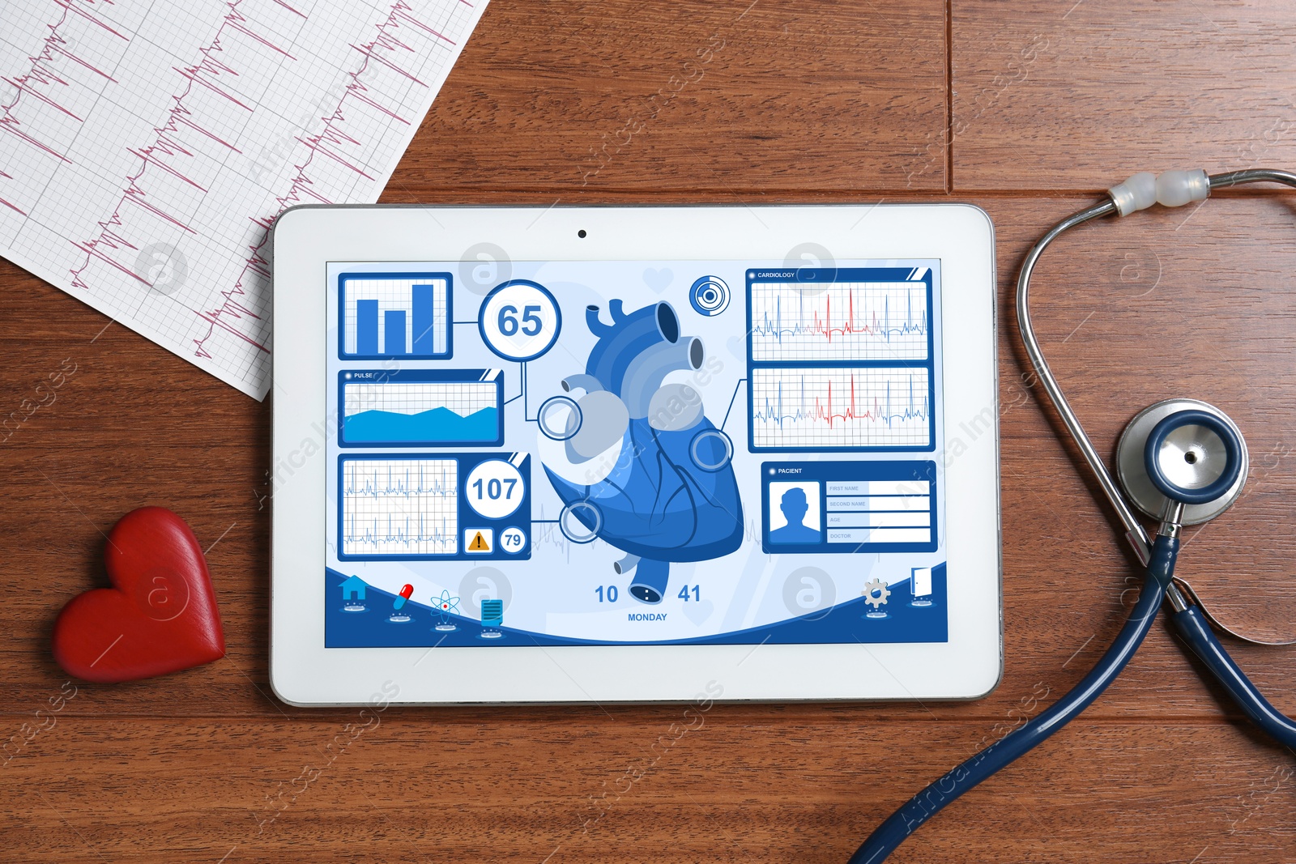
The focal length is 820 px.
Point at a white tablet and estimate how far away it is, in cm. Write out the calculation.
Pixel: (634, 453)
Endpoints: (276, 459), (997, 453)
Span in the image = √((997 - 276)² + (459 - 453)²) = 721 px
Actual span ≈ 25.2 cm
Depth = focal length × actual span / span in the image = 820 × 25.2 / 721 = 28.7 cm
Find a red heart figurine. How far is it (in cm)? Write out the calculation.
Pixel: (142, 605)
Endpoints: (94, 680), (192, 531)
Span in the image = √((192 - 94)² + (680 - 531)²) = 178 px
Actual span ≈ 6.2 cm
Depth = focal length × actual span / span in the image = 820 × 6.2 / 178 = 28.6 cm
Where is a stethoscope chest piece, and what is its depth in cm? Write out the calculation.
Pixel: (1183, 460)
Endpoints: (1116, 449), (1247, 469)
Span in the image = √((1247 - 1116)² + (469 - 449)²) = 133 px
Actual span ≈ 4.7 cm
Depth = focal length × actual span / span in the image = 820 × 4.7 / 133 = 29.0 cm
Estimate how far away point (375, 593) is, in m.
0.283
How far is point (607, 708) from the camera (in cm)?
29.1
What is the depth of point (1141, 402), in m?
0.297
